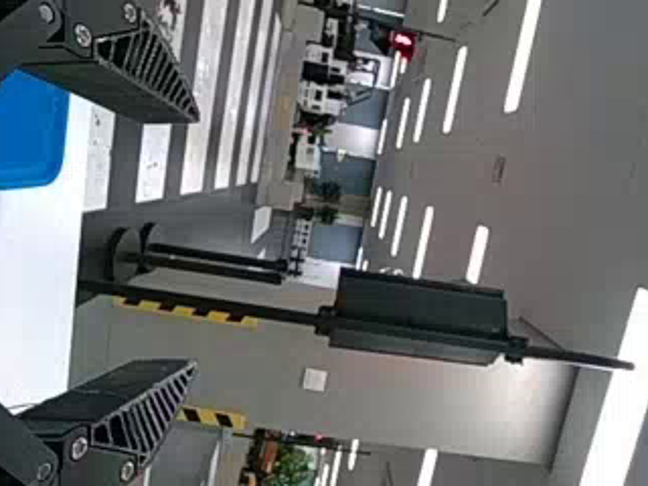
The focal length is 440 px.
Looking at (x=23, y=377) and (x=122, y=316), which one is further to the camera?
(x=122, y=316)

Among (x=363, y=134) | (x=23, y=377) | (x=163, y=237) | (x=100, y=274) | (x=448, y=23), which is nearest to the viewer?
(x=23, y=377)

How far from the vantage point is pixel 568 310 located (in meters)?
2.68

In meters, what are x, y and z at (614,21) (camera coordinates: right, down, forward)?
(1.891, -1.448, 2.690)

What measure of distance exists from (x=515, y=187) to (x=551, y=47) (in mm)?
1187

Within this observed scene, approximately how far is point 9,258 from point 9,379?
0.14 meters

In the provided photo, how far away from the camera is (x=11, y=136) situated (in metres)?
0.37

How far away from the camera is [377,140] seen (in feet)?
28.83

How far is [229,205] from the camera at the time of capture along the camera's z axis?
4.84m

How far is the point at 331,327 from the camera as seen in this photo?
1.66 metres

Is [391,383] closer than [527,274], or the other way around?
[391,383]

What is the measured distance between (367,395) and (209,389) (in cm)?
88.6

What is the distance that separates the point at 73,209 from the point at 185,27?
2608 millimetres

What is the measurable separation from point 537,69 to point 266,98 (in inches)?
134.34

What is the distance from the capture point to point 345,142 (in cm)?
882.5

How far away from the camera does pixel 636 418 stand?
78.05 inches

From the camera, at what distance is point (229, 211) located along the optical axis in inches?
192.51

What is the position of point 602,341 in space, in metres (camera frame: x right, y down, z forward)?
(1.551, 0.549, 2.325)

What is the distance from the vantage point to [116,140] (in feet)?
7.16

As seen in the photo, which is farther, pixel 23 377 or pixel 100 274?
pixel 100 274

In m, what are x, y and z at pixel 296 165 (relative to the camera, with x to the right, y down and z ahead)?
(-0.489, -1.446, 8.167)

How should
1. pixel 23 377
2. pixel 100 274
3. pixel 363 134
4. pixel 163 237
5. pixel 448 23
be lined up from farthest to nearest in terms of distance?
pixel 363 134 → pixel 448 23 → pixel 163 237 → pixel 100 274 → pixel 23 377

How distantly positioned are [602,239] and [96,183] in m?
2.73
